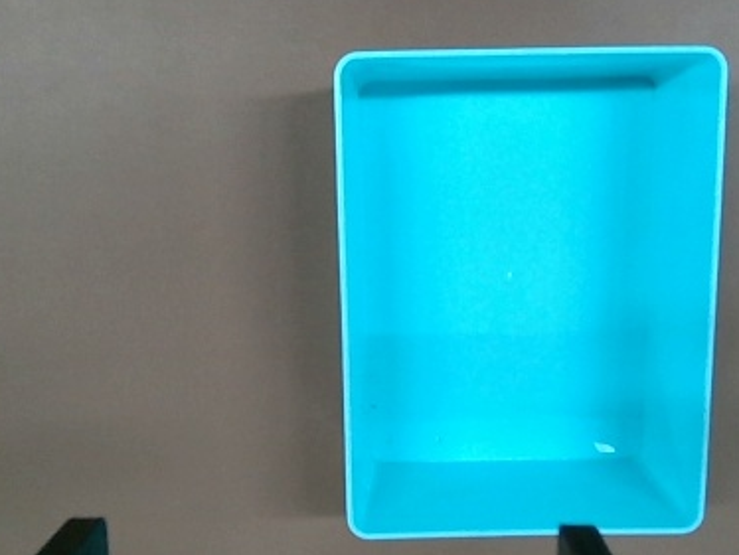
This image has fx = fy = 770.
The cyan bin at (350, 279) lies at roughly 0.50 m from the camera.
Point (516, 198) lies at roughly 0.56 m from the camera.
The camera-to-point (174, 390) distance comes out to 0.60 m.
